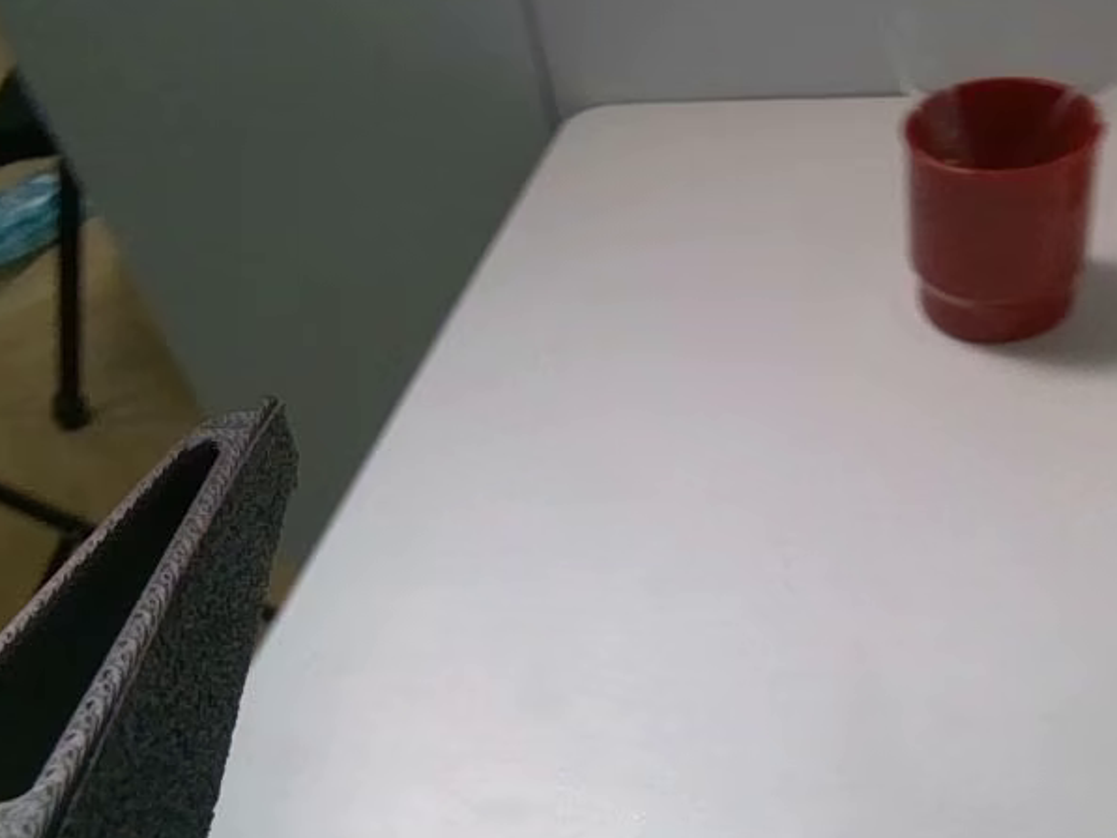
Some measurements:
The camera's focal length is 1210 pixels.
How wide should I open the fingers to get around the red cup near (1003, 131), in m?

Around 0.071 meters

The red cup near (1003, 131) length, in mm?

Around 115 millimeters

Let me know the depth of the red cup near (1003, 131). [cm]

Around 53.8 centimeters

